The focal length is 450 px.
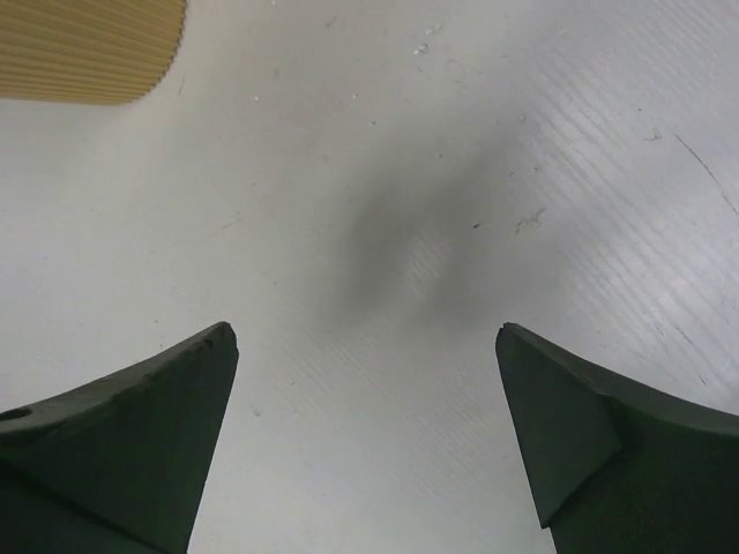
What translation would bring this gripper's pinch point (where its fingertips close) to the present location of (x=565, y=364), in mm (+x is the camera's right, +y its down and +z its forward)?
(47, 2, -44)

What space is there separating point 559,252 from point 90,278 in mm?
284

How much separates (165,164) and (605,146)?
0.227 m

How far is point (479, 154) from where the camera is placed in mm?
207

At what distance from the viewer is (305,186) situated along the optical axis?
9.24 inches

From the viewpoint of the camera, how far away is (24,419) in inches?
2.82

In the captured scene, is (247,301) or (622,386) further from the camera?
(247,301)

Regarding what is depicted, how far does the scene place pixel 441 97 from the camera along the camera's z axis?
20.6cm

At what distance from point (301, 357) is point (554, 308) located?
5.49 inches

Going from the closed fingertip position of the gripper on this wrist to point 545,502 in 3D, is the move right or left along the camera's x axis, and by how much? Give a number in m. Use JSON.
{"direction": "right", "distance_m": 0.045}

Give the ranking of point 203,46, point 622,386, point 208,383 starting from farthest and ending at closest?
point 203,46
point 208,383
point 622,386

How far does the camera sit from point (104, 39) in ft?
0.622

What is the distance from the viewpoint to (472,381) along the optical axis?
0.770 ft

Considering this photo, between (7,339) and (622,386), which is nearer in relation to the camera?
(622,386)

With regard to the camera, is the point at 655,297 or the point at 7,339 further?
the point at 7,339

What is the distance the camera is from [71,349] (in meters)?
0.312

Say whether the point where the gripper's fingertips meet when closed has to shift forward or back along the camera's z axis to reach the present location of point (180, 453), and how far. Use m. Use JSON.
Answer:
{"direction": "back", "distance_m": 0.043}

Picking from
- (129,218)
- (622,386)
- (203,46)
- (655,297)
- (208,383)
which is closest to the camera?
(622,386)

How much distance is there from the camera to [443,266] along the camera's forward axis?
22.4 centimetres

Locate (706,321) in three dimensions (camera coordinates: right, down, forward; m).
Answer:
(0.148, 0.018, 0.197)

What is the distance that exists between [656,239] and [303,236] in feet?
0.552

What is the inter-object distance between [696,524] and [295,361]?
219 mm

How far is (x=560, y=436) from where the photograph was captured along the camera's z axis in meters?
0.102

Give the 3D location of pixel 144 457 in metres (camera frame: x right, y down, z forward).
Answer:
(-0.046, 0.036, 0.090)

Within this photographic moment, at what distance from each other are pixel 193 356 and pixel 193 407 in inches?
0.52

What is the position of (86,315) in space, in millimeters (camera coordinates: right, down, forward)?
(-193, 24, 301)

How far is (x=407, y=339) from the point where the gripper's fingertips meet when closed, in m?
0.093
